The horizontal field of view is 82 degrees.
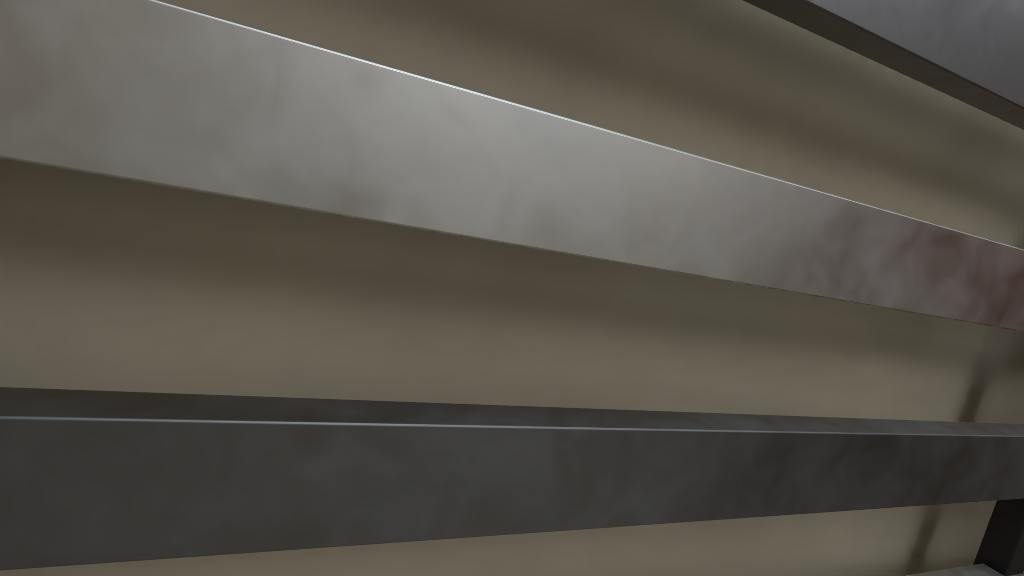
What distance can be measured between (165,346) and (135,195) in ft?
0.37

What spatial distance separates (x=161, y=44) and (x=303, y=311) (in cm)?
23.2

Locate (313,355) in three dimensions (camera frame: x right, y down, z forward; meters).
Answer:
(-0.165, 0.056, 0.490)

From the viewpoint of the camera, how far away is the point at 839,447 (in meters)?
0.59

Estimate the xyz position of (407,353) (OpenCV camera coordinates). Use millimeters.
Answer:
(-93, 58, 523)

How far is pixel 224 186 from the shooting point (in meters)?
0.32

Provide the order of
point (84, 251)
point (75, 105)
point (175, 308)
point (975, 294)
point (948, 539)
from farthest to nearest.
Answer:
1. point (948, 539)
2. point (975, 294)
3. point (175, 308)
4. point (84, 251)
5. point (75, 105)

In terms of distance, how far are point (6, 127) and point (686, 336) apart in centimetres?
58.5

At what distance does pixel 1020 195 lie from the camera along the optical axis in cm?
84.7

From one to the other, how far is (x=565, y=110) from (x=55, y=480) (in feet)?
1.47

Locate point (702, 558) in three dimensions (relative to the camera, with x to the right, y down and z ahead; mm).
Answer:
(242, 344, 750)

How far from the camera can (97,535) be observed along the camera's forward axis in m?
0.33

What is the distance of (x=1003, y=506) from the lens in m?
0.85

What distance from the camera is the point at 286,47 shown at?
0.32 metres

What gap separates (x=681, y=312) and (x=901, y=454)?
0.29 metres

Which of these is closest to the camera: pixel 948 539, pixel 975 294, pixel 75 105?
pixel 75 105

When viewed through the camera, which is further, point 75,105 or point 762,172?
point 762,172

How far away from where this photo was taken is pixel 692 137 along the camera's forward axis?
0.59 metres

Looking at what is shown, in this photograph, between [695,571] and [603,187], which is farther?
[695,571]

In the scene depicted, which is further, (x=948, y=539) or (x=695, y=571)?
(x=948, y=539)

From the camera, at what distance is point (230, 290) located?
17.80 inches

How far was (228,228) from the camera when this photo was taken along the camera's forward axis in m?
0.44

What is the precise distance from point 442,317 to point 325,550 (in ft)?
0.78
